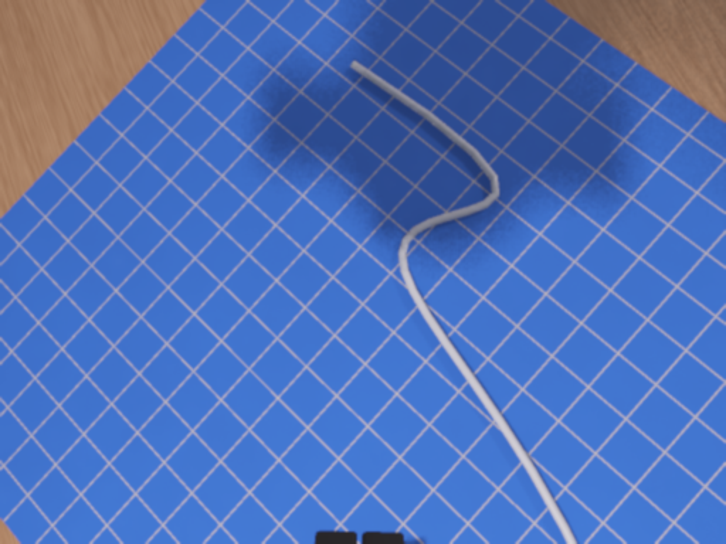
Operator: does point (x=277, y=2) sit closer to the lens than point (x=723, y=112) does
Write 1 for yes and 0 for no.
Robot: 0
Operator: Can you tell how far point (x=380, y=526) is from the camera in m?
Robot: Roughly 0.236 meters.
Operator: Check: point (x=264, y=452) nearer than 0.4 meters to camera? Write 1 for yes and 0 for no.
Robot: 1
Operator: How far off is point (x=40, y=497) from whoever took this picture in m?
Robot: Roughly 0.259 meters.
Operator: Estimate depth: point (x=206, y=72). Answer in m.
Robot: Roughly 0.285 meters.
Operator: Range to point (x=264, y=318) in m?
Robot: Roughly 0.259 meters.
